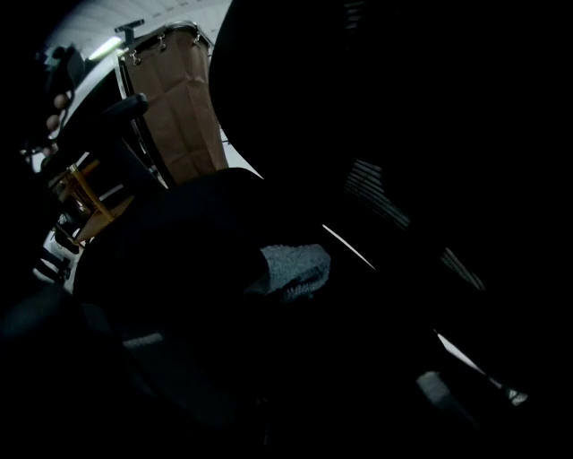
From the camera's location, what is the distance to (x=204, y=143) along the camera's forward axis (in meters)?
0.506

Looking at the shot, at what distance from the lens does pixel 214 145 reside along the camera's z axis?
1.923ft

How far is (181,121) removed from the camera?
1.321ft

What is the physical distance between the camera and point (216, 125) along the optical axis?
589 millimetres

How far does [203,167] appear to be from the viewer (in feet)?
1.967

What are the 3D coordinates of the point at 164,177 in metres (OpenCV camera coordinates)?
(-0.624, -0.269, 0.525)

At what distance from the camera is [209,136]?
52.9cm

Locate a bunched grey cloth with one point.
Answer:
(294, 268)

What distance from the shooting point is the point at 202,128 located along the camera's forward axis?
0.463 meters

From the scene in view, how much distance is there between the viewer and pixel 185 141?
0.477m
